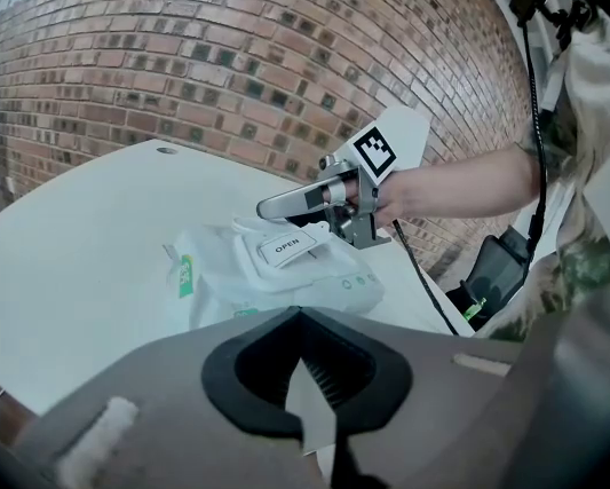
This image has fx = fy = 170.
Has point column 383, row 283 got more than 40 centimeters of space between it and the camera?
No

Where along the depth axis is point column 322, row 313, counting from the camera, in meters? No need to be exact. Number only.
0.11

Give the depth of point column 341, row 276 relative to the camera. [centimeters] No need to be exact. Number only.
13

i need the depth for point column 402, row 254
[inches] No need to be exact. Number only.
18

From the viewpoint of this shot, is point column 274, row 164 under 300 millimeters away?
No

